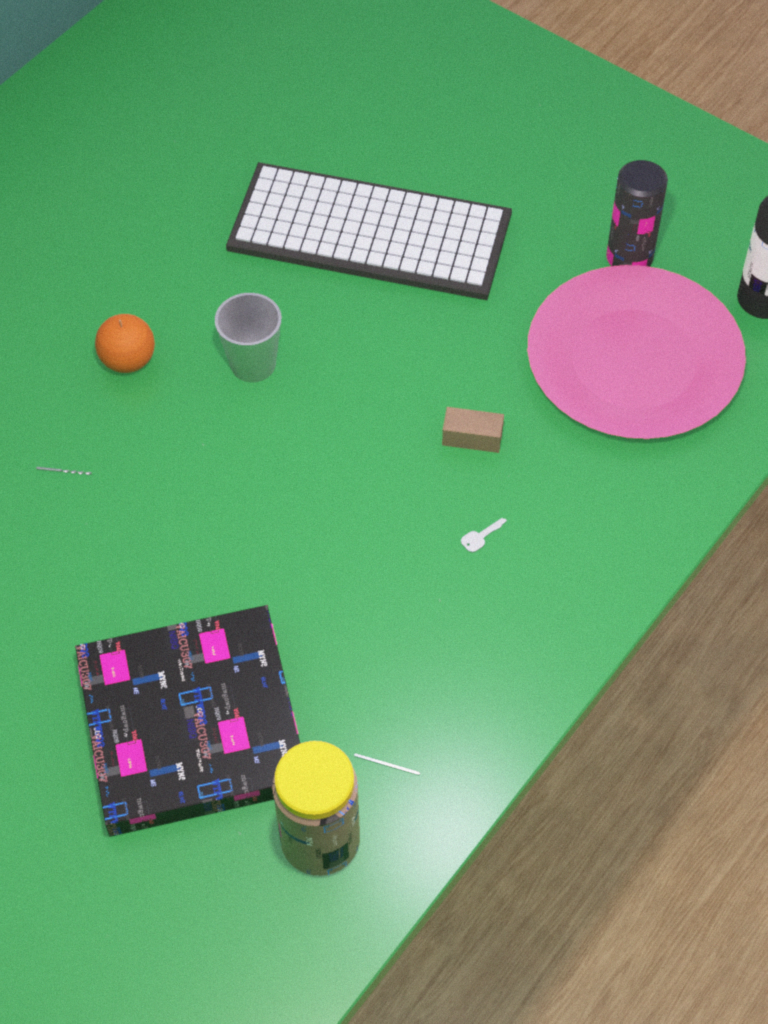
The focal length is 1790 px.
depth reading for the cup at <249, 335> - 1.93 meters.
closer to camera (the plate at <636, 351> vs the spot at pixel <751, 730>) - The plate at <636, 351>.
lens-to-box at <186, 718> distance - 1.68 meters.
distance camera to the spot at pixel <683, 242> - 2.02 meters.
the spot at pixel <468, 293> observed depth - 1.98 meters.
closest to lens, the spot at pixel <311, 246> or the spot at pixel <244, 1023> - The spot at pixel <244, 1023>.
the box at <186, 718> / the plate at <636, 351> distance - 0.64 meters.
